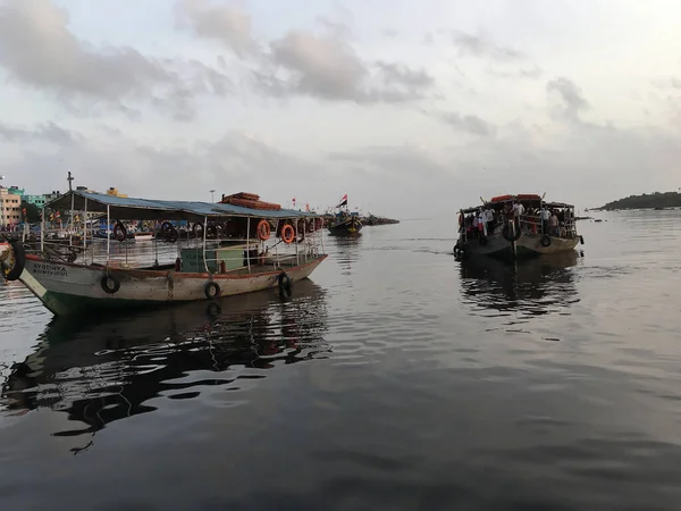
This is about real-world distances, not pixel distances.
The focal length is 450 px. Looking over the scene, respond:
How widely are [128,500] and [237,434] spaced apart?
1592 mm

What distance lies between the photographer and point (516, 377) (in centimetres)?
766

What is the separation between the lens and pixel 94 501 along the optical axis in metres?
4.60

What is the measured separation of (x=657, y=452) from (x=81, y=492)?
6.39m

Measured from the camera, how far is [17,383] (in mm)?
8539

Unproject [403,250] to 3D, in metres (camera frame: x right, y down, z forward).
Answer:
(6.22, -0.50, 44.31)

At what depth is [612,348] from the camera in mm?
9156

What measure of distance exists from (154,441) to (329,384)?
2.94 m

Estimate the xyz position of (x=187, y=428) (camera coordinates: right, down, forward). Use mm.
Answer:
(-2111, 2394, 6203)

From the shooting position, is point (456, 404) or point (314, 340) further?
point (314, 340)

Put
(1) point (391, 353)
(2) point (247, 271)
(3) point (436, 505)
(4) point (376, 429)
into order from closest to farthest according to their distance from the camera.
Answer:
(3) point (436, 505) → (4) point (376, 429) → (1) point (391, 353) → (2) point (247, 271)

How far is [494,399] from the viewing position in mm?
6766

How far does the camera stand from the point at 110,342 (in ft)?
37.4

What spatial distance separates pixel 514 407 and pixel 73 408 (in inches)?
267

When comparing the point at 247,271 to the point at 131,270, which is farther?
the point at 247,271

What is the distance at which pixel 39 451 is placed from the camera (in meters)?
5.70

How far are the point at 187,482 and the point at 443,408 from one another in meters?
3.56

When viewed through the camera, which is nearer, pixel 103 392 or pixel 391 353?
pixel 103 392

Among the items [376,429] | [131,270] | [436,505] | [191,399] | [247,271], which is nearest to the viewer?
[436,505]

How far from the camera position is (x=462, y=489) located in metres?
4.57

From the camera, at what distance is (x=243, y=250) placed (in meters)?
19.6

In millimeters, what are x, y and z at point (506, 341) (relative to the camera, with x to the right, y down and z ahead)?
(3716, 1915, 10023)

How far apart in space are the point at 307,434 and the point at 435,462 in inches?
67.6
